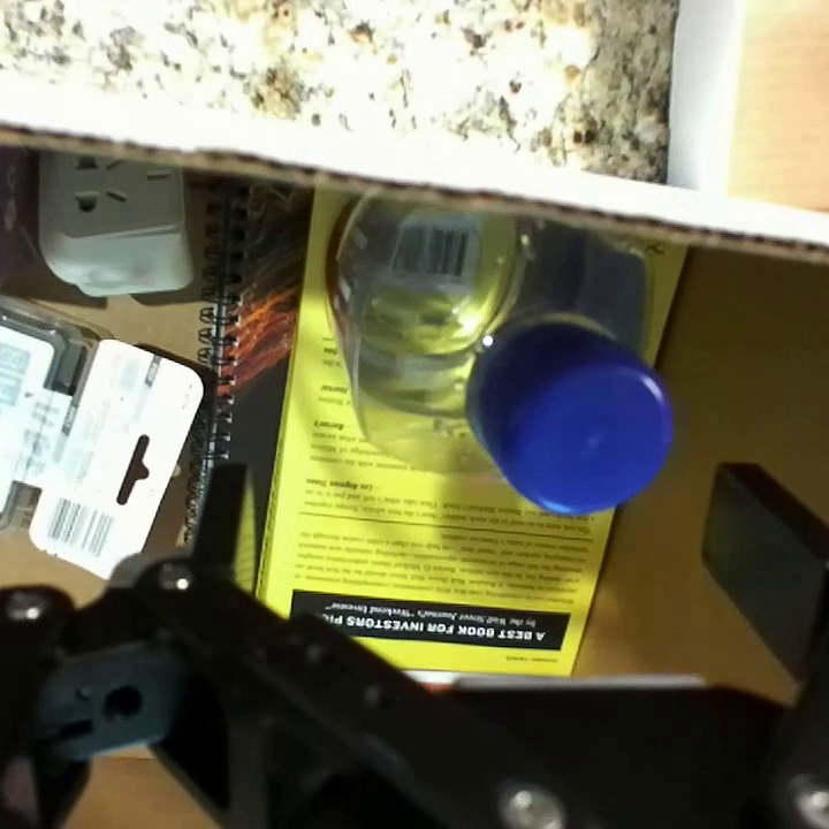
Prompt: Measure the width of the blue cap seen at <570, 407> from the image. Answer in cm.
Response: Something like 3.5 cm.

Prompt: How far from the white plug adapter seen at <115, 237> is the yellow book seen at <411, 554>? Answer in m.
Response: It's about 0.172 m.

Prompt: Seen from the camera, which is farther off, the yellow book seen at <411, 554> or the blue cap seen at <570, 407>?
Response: The yellow book.

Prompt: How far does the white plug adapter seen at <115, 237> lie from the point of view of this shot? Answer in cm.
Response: Roughly 28.1 cm.

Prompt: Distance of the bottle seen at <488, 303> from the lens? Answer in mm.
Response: Its depth is about 175 mm.

